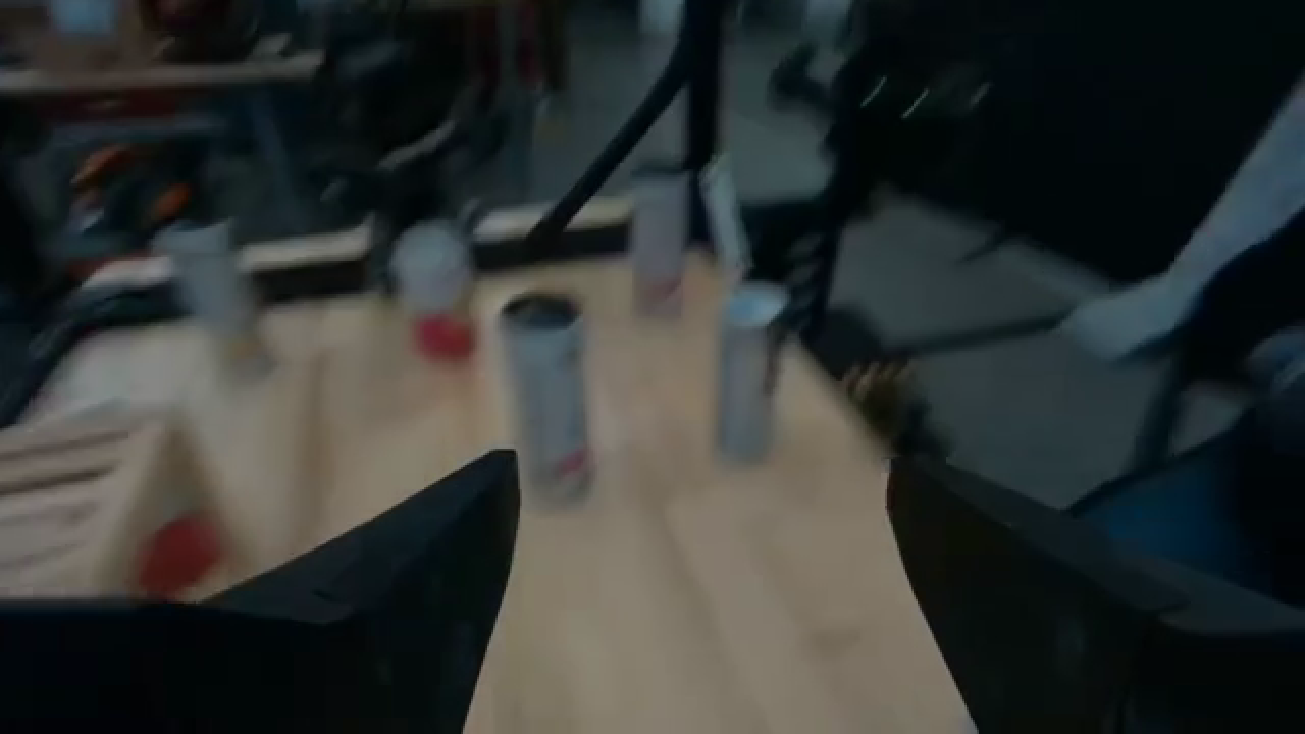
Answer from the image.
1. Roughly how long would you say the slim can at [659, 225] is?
~16 cm
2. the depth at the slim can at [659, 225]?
~68 cm
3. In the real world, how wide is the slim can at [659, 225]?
~6 cm
